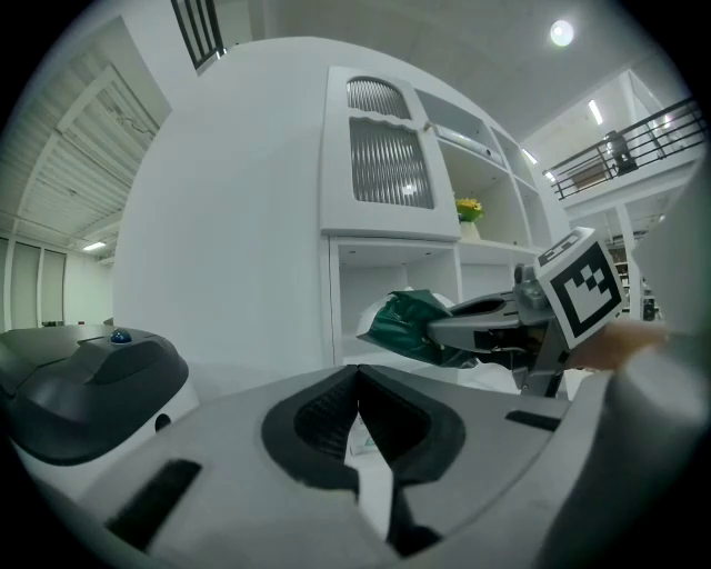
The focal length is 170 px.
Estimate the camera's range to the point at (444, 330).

about 0.159 m

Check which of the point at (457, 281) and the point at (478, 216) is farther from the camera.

the point at (478, 216)

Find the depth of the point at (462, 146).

about 0.388 m

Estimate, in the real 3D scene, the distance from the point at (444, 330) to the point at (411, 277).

about 0.378 m

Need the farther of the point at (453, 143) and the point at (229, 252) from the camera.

the point at (229, 252)

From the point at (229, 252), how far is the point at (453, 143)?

about 0.803 m

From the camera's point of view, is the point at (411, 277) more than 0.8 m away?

no

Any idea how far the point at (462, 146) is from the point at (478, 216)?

about 0.236 m

